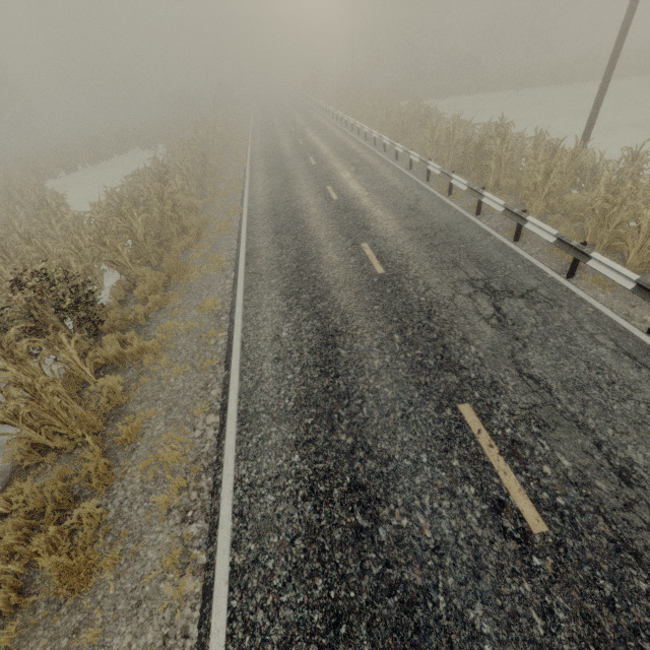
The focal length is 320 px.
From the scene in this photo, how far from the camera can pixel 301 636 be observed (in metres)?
3.25

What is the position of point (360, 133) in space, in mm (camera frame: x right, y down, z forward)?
(2508, -13705, 23266)

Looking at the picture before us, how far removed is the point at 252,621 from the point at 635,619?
12.0ft

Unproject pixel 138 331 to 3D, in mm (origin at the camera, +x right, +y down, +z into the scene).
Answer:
(-4596, 163, 8016)

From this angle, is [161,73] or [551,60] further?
[161,73]

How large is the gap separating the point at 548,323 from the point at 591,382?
144cm

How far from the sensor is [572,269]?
7230mm

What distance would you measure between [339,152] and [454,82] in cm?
2323

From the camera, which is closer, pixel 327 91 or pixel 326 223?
pixel 326 223

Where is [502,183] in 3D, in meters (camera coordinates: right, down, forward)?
(6.27, -5.01, 11.50)

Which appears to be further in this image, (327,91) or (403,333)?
(327,91)

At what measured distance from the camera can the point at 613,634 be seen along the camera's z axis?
2.94 m

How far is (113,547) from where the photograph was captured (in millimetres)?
4301

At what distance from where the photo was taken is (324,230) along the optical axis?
10.6 meters

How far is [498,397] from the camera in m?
4.97

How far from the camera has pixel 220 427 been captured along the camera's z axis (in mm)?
5457

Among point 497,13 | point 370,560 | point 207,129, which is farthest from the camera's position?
point 497,13

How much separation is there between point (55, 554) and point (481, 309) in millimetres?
7606

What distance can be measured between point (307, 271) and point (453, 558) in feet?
22.2

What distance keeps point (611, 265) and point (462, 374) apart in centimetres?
368

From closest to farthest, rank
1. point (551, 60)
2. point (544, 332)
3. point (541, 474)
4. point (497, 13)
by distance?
point (541, 474) → point (544, 332) → point (551, 60) → point (497, 13)

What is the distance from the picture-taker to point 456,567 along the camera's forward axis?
11.4 feet
